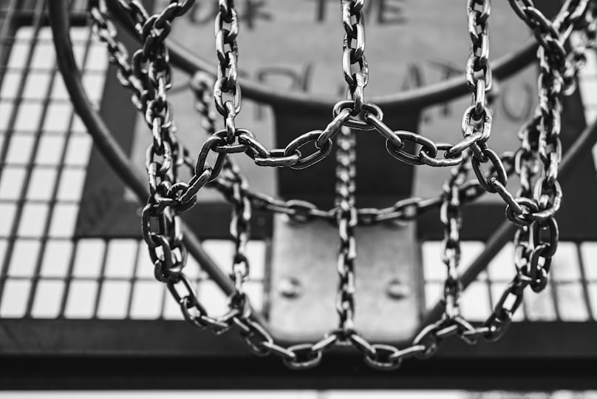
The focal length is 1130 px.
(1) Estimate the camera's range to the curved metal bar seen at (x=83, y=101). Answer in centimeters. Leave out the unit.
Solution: 90.3
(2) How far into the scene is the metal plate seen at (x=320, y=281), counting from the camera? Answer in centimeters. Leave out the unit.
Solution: 100.5
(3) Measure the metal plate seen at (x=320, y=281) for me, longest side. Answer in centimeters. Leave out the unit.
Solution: 13.6
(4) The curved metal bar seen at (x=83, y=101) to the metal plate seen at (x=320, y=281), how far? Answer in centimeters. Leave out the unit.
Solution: 26.3
